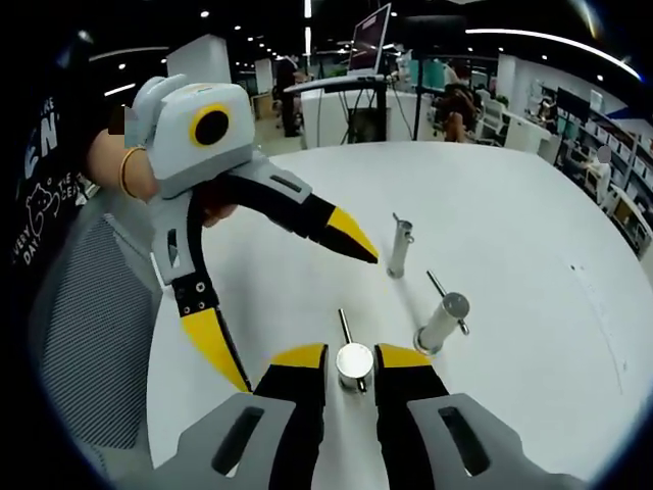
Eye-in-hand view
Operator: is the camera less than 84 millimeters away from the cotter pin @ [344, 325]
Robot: nope
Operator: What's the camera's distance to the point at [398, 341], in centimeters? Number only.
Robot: 16.7
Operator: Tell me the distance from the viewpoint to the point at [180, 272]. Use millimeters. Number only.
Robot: 94
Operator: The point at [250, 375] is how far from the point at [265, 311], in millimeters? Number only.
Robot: 64
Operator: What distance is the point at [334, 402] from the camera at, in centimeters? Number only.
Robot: 13.4
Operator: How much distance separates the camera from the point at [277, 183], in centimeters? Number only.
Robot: 15.0
